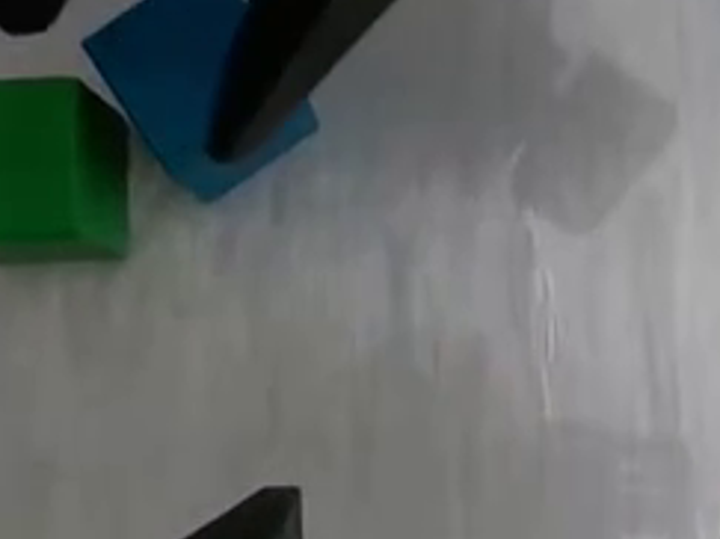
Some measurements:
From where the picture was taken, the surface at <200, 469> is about 202 mm away.
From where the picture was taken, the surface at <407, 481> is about 198 mm away.
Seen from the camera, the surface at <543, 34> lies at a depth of 209 mm.
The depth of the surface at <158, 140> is 182 mm.
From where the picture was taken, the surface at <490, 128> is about 207 mm away.
